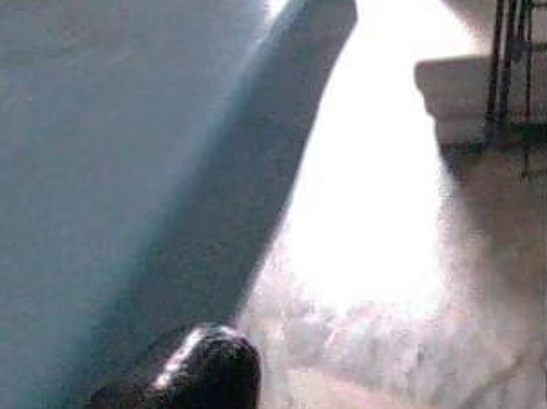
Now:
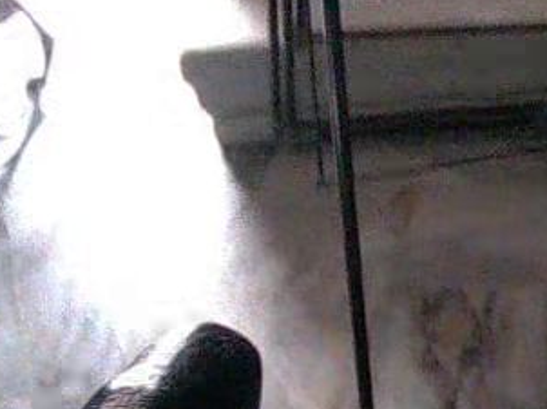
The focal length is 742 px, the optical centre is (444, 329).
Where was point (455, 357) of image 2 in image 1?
out of view
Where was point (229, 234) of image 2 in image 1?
[440, 214]
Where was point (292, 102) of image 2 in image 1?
[505, 108]
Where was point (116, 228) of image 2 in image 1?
[352, 204]
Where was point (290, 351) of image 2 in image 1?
[487, 308]
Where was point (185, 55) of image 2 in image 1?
[418, 64]
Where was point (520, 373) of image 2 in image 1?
out of view
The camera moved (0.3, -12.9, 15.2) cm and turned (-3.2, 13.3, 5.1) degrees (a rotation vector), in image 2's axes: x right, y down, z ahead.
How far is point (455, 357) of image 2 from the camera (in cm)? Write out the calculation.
In image 1: out of view, so can't triangulate
Depth ≈ 106.2 cm
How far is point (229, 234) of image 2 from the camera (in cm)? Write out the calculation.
In image 1: (440, 214)
Lens distortion: small
With the camera's turn undone = (440, 214) rotated by (3.2, -13.3, -5.1) degrees = (251, 176)
Parallax in y = 176 - 234 = -58 px
Pixels from centre = 176 - 329 = -153 px
Depth = (focal length * move down - pixels from centre * move ahead) / parallax = (742 * (-12.9) - (-153) * 15.2) / (-58) = (-9571.8 - (-2325.6)) / (-58) = -7246.2 / (-58) = 124.9 cm
